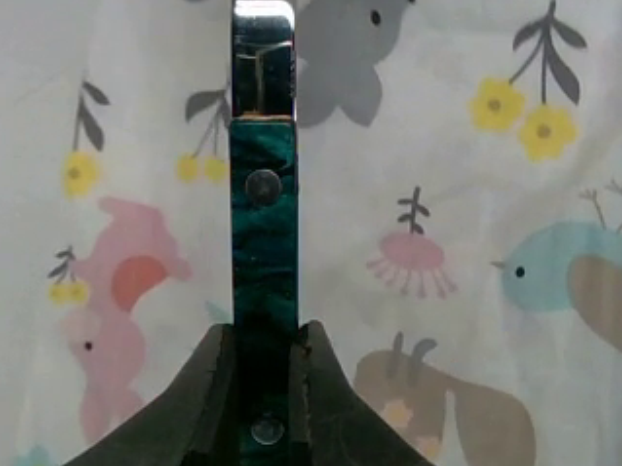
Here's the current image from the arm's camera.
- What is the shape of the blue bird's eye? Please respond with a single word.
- Round
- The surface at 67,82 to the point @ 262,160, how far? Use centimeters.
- ~13.1 cm
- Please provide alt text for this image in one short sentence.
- A gripper holds a dark green handle against a pale cloth printed with animals and flowers.
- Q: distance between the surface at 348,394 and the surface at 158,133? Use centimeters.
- ~14.4 cm
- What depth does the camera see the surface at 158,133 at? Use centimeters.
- ~23.1 cm
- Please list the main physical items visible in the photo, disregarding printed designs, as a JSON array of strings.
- ["dark green handle with a shiny metal section", "dark gripper fingers", "patterned fabric"]
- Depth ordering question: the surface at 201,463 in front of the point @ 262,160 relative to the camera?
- Yes
